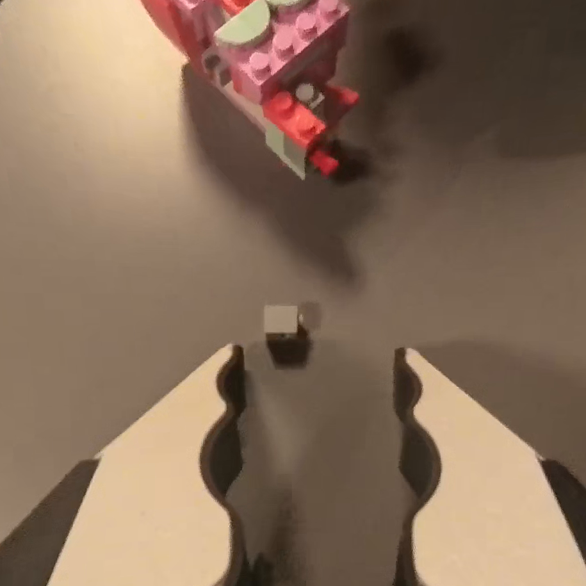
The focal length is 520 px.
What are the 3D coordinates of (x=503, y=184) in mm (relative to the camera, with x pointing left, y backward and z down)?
(-69, -176, -33)

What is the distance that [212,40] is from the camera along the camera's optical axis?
166 millimetres

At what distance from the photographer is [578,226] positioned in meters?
0.170

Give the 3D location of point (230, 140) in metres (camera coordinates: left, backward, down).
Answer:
(0.019, -0.181, -0.045)

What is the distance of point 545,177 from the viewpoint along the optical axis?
0.578 feet

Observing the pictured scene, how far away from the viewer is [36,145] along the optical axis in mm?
180

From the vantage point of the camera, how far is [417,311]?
161mm

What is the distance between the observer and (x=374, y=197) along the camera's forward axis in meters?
0.174

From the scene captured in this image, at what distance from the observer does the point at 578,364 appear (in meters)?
0.155

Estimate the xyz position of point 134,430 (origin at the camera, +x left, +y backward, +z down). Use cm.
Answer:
(3.1, -10.1, 2.8)

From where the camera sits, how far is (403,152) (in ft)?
0.588

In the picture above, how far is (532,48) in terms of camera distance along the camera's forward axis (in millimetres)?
192
